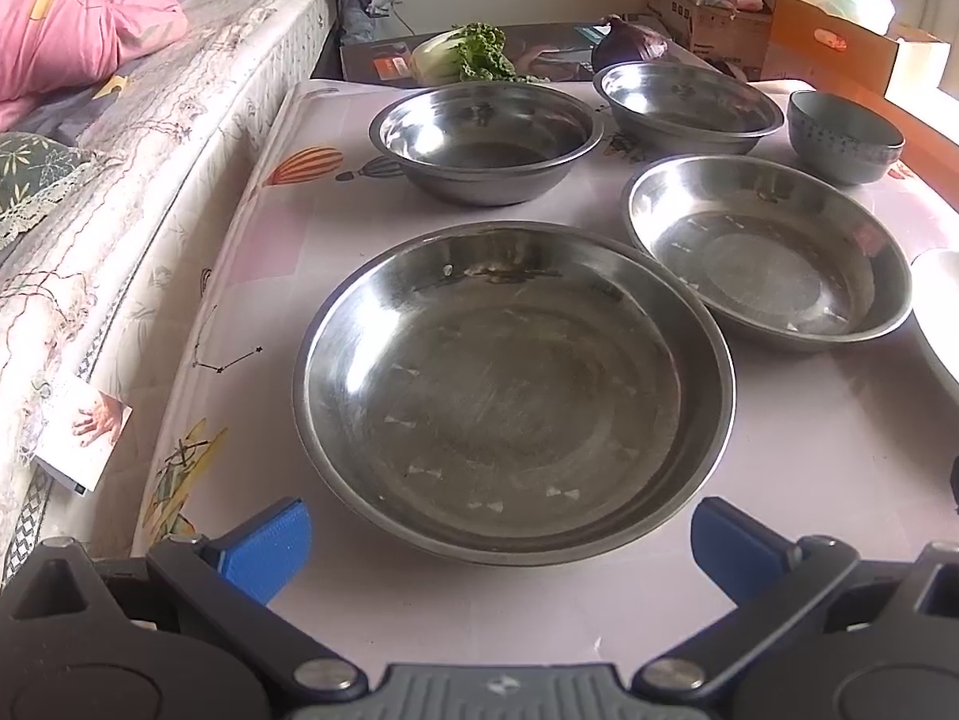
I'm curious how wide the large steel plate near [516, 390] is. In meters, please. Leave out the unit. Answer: 0.191
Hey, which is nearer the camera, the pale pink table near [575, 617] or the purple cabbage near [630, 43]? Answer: pale pink table
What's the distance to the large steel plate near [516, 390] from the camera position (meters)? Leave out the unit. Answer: 0.286
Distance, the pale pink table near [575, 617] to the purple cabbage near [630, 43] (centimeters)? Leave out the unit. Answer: 66.4
